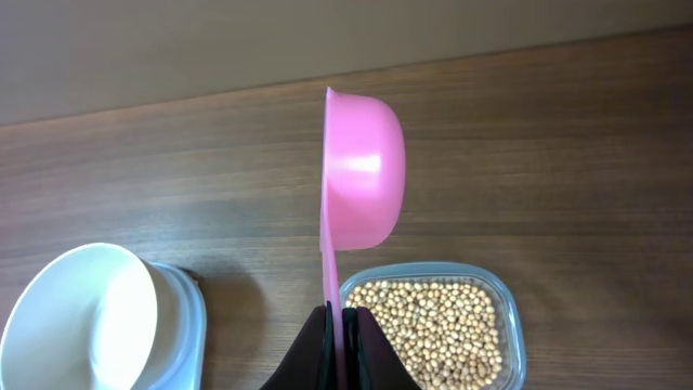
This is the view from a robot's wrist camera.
Is it the pink scoop at (365, 174) or the point at (535, 52) that's farther from the camera?
Answer:
the point at (535, 52)
Out of the point at (588, 199) and the point at (642, 374), which is closer in?
Answer:
the point at (642, 374)
Give the range difference of the point at (183, 26) relative to the point at (624, 313). Report lengths in mm.
Answer:
87 mm
How far does the point at (387, 68) lie from the point of view of this shot? Report lengths in mm.
Answer:
493 mm
